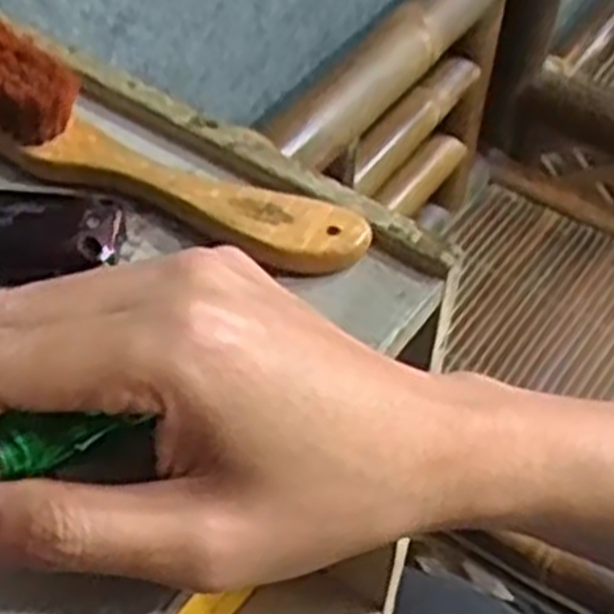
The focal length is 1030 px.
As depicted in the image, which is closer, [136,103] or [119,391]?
[119,391]

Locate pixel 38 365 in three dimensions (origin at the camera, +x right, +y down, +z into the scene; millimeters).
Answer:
(-64, 14, 243)

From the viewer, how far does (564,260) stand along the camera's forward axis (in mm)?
1179

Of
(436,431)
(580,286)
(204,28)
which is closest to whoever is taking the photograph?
(436,431)

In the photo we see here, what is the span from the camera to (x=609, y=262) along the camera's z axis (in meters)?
1.19

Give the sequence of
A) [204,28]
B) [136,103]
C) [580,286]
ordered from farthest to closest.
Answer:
[580,286] → [204,28] → [136,103]

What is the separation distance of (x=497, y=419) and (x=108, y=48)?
475mm

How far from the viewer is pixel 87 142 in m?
0.39

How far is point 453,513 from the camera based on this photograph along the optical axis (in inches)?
11.14

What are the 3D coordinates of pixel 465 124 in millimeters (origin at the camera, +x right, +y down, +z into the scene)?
(167, -192, 1095)

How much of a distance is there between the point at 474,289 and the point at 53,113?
0.83 m

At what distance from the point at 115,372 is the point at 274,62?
2.137 feet

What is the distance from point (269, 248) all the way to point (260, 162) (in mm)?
46

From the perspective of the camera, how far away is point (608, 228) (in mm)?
1205

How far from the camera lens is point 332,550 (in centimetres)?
26.7

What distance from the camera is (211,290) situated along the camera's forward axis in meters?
0.26

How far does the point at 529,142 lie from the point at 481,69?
9.45 inches

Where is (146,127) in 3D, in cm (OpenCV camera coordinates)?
(-6.2, -7.0, 40.3)

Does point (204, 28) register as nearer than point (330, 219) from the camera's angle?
No

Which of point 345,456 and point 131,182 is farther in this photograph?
point 131,182

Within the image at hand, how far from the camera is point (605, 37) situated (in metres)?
1.43

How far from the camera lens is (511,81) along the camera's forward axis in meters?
1.16

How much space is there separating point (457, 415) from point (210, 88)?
0.56 metres
